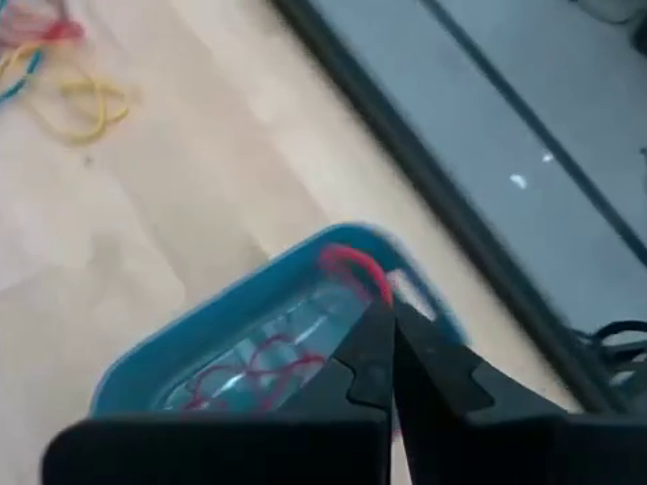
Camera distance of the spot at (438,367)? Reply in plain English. Close to 7.0 centimeters.
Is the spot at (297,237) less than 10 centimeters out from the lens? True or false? false
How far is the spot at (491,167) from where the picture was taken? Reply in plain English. That's 141.8 centimeters.
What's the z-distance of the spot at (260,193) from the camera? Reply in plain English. That's 27.9 centimeters.
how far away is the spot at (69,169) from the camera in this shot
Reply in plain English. The spot at (69,169) sits about 26.1 centimeters away.
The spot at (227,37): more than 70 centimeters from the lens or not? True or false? false
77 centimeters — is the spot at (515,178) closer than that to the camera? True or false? false
